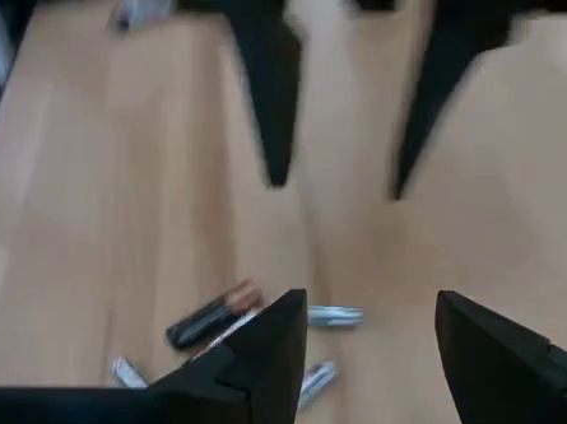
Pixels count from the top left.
What's the horizontal offset of the silvery battery near (x=322, y=373) from the tool tip in this view? Answer in a sentence.
Answer:
Seen from the wrist camera, the silvery battery near (x=322, y=373) is offset from the fingertips by 0.6 inches to the left.
Along the gripper's pointing direction, would the silvery battery near (x=322, y=373) lie beyond a 4 inches advance?
Answer:
no
how about the silvery battery near (x=322, y=373), up or down from the tool axis in the gripper cam? Answer in a sentence.
Answer:
To aim directly at the silvery battery near (x=322, y=373), the end effector must shift, in its own camera frame, down.
